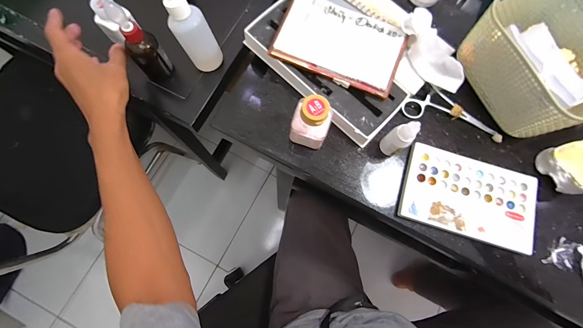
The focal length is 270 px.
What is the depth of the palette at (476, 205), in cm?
32.6
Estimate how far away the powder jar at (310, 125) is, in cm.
30.8
